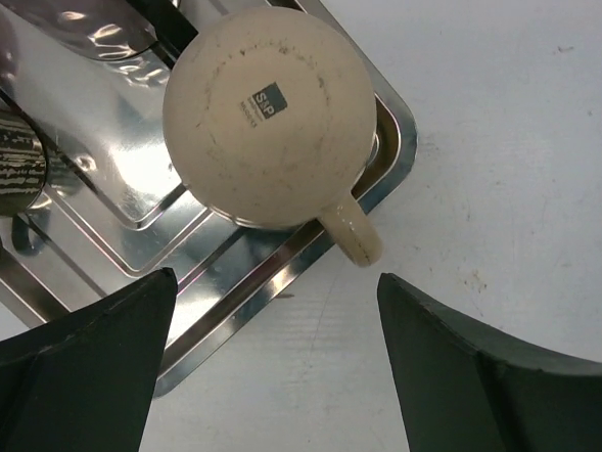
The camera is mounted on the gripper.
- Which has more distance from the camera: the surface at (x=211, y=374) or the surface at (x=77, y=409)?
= surface at (x=211, y=374)
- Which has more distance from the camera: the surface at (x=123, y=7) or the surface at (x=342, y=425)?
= surface at (x=342, y=425)
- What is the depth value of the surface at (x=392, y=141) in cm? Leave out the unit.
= 24.8
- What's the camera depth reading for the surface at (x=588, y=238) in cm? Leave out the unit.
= 26.5
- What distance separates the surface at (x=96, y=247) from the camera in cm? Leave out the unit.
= 24.6
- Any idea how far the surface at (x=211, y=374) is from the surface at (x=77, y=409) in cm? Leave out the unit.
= 18.9
